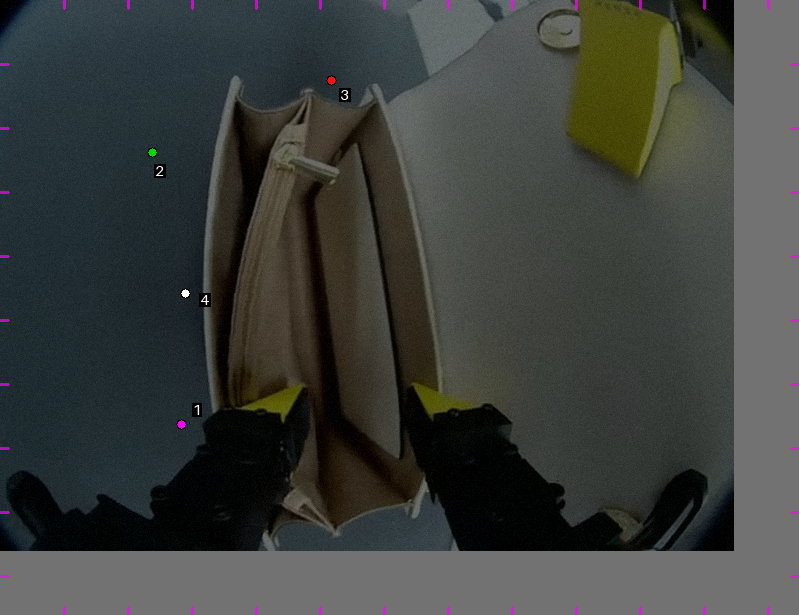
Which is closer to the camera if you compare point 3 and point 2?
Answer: point 2
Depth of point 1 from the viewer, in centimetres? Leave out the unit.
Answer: 13.9
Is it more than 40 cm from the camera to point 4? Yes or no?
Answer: no
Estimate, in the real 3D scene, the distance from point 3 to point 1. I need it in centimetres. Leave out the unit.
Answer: 35.2
